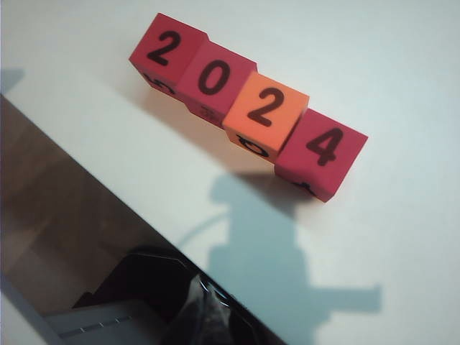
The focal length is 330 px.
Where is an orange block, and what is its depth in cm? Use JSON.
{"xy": [262, 116], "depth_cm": 25.6}
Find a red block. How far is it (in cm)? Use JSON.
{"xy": [321, 149], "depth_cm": 24.4}
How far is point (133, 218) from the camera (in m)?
1.073
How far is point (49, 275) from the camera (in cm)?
108.0
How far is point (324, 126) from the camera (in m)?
0.248
